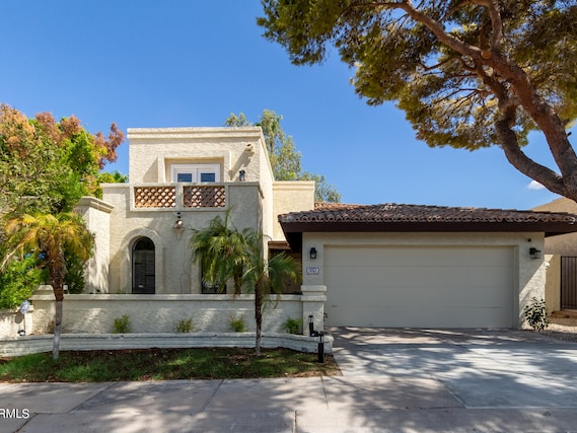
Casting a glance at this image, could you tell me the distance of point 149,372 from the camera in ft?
20.3

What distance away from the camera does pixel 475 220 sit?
9.91 meters

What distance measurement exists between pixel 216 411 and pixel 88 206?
23.0 ft

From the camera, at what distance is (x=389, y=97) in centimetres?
1020

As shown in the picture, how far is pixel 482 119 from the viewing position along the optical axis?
11.4 metres

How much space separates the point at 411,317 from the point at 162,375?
24.0ft

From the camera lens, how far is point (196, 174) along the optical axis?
42.3ft

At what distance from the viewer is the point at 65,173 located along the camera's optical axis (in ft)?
30.5

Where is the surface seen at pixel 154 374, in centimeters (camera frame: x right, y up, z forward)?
(-236, -278, 610)

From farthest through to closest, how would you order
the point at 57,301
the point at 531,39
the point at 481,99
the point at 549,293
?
1. the point at 549,293
2. the point at 481,99
3. the point at 531,39
4. the point at 57,301

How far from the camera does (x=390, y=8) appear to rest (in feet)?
28.5

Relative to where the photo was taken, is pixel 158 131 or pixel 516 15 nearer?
pixel 516 15

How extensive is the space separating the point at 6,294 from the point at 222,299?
451 cm

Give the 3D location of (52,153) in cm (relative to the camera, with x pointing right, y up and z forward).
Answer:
(-660, 175, 964)

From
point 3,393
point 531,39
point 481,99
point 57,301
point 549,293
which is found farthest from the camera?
point 549,293

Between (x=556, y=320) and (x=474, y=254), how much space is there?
175 inches

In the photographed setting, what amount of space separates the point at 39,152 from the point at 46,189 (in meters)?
1.52

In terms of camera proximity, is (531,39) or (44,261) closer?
(44,261)

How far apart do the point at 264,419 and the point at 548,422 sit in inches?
136

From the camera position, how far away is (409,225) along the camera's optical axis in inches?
397

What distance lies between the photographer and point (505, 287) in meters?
10.4

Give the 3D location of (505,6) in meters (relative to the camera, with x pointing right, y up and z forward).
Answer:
(5.55, 5.37, 9.02)

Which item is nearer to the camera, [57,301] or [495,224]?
[57,301]
